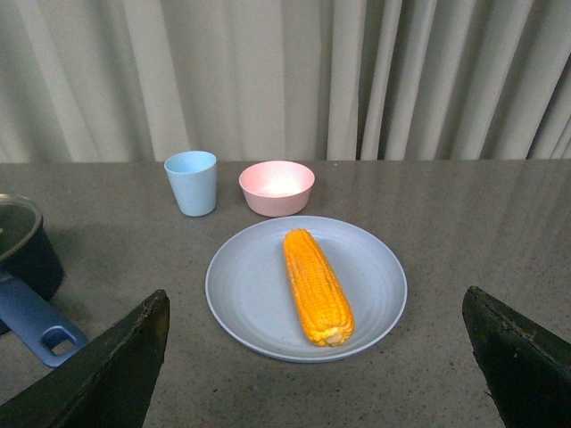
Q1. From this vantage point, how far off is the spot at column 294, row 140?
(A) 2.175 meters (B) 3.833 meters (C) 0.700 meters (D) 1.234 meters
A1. (C)

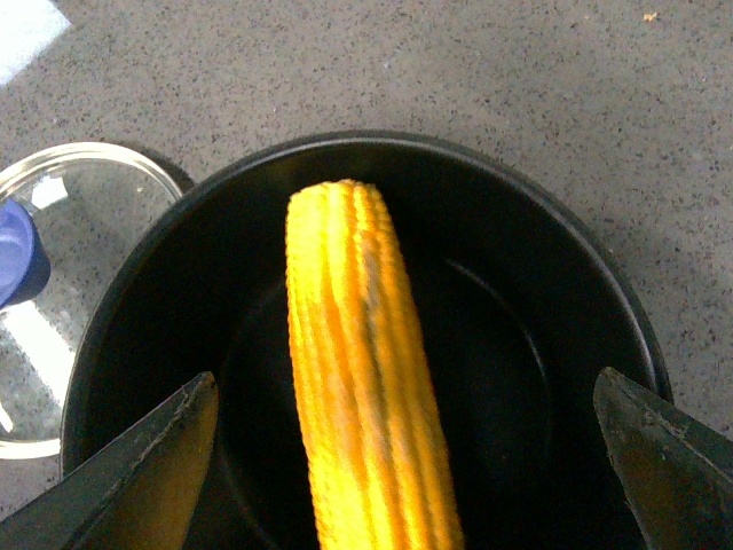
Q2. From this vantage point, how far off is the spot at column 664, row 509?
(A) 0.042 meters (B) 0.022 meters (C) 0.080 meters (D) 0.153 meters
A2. (C)

